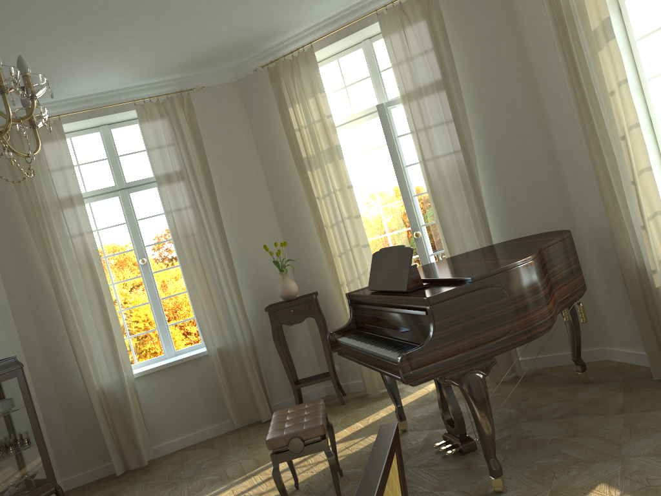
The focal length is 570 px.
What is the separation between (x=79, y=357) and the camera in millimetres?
5313

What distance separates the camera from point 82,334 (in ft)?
17.7

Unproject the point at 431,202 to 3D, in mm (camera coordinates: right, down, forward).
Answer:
(901, -406, 5108)

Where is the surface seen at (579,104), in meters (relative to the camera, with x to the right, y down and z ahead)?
(1.75, -1.00, 4.02)

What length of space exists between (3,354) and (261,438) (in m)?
2.48

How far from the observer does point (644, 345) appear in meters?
4.01

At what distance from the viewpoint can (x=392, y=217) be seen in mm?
5829

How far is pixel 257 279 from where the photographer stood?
6017 millimetres

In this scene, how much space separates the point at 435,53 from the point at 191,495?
4.10 meters

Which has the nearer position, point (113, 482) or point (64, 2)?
point (64, 2)

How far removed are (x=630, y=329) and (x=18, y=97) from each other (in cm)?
557

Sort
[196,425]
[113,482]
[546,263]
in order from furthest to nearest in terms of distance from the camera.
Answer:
[196,425]
[113,482]
[546,263]

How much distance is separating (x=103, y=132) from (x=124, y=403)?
2760 millimetres

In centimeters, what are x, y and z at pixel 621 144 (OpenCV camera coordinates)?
(191, -68, 377)

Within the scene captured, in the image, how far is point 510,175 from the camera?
16.1ft

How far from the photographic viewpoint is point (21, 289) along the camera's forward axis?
5424mm

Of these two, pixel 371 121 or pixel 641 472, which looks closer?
pixel 641 472

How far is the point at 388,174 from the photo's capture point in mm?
5776

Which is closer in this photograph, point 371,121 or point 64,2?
point 64,2

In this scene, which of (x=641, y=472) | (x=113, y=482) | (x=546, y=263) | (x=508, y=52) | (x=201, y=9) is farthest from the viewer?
(x=113, y=482)

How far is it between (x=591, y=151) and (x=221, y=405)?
415 cm

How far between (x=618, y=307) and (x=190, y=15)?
408 centimetres

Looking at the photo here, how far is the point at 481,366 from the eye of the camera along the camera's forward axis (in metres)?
3.13
